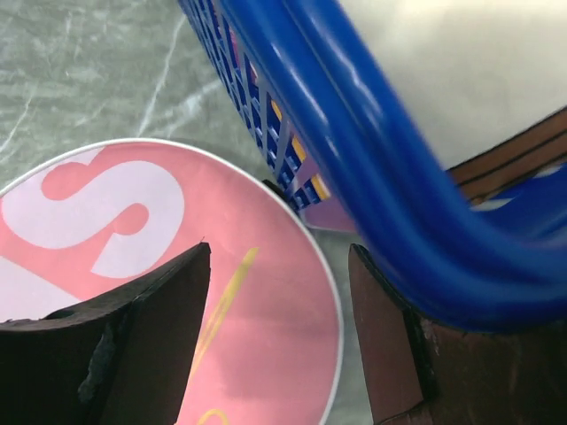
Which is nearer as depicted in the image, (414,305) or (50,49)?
(414,305)

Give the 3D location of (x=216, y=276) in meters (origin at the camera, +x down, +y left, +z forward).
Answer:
(0.045, 0.050, 0.237)

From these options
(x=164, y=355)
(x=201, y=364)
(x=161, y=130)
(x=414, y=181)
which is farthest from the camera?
(x=161, y=130)

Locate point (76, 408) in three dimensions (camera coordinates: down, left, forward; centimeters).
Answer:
(3.7, 4.0, 6.4)

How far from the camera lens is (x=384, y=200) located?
0.075 m

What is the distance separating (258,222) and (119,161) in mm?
105

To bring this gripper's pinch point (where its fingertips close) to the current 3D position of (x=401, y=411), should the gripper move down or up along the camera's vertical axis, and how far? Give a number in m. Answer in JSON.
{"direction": "down", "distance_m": 0.028}

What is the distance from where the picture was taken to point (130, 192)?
0.781 ft

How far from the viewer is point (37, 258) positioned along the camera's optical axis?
0.224 m

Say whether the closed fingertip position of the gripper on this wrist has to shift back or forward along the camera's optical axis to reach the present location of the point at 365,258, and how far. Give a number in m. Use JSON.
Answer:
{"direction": "back", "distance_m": 0.023}

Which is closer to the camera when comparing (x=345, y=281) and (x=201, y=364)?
(x=201, y=364)

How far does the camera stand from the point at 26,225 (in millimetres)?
226

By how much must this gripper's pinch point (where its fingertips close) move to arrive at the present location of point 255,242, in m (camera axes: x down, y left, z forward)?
(0.003, 0.019, 0.094)

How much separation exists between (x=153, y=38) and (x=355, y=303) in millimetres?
241

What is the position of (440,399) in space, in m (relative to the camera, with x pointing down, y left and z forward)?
(0.035, -0.028, 0.063)

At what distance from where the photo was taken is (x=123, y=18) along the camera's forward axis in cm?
25.6

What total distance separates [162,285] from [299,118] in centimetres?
6.0

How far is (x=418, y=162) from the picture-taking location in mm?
73

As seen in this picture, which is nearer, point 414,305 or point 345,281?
point 414,305

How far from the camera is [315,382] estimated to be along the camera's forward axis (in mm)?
234

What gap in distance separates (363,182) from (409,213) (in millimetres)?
12

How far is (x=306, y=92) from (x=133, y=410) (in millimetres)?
83

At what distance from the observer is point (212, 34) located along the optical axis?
7.20 inches

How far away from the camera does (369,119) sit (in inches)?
2.84

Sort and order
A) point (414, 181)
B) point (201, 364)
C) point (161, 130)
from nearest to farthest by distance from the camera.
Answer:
point (414, 181)
point (201, 364)
point (161, 130)

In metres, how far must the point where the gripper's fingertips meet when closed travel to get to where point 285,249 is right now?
0.096
